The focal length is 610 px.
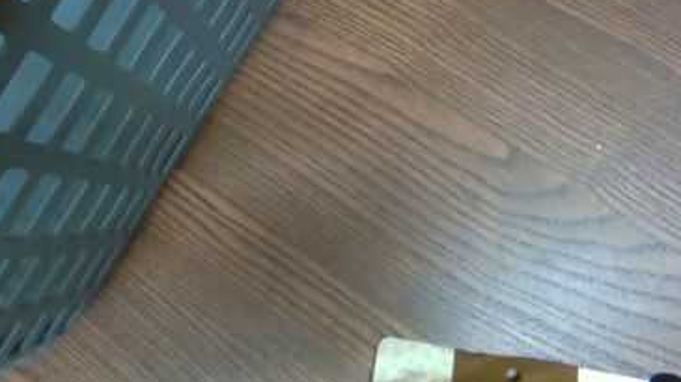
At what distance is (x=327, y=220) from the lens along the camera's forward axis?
372mm

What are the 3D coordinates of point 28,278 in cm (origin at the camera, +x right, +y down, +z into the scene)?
(-13.0, 3.7, 24.6)

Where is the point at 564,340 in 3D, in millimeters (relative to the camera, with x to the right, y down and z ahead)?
(129, 86, 355)

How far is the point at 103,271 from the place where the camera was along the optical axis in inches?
13.35

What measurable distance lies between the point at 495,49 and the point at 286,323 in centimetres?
21.0

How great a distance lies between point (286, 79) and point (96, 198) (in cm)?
16.0

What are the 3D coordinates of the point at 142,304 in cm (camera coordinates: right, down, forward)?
(-12.5, 7.2, 37.6)

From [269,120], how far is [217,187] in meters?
0.05

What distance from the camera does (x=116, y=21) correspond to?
0.20 m

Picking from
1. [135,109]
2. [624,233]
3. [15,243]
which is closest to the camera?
[15,243]

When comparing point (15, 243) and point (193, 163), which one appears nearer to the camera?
point (15, 243)

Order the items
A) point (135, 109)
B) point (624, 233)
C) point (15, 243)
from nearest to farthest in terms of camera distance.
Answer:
1. point (15, 243)
2. point (135, 109)
3. point (624, 233)

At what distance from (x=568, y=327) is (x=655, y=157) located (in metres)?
0.11

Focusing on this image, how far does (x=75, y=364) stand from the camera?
377 millimetres

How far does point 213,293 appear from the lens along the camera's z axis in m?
0.37

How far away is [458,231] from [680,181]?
13.0 cm

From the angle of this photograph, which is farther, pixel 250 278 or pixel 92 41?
pixel 250 278

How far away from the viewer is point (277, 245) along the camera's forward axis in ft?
1.22

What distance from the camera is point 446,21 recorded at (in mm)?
380

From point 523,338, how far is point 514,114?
0.13 m

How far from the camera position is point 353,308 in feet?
1.20

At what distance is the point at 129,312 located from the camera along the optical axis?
37.6 cm

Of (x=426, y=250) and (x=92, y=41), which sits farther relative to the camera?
(x=426, y=250)
